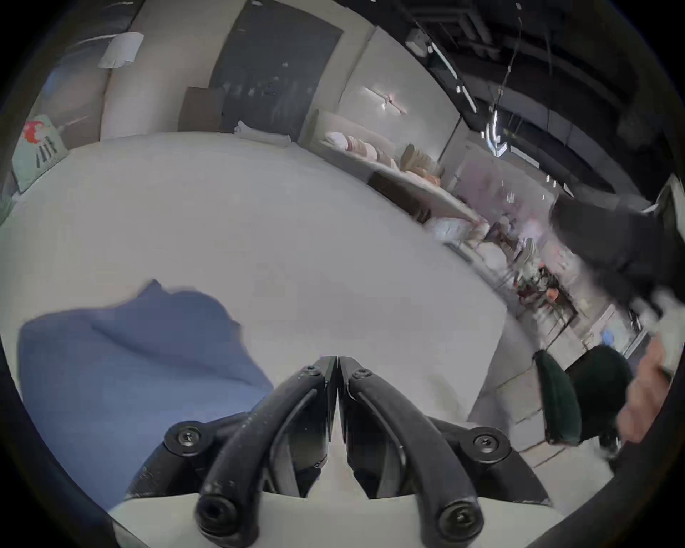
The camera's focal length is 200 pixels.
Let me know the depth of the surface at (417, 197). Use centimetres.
The camera is separated from the surface at (417, 197) by 150.5 centimetres.
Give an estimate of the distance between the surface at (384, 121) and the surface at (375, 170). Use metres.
The direct distance between the surface at (384, 121) and the surface at (375, 170) works out to 2.200 metres.
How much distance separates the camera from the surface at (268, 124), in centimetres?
The estimated depth of the surface at (268, 124) from the camera is 213.5 centimetres.
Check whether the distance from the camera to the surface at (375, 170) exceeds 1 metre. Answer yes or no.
yes
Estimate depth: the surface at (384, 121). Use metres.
In this image, the depth of the surface at (384, 121) is roughly 2.994 metres.
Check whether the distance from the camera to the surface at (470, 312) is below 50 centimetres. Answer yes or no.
yes
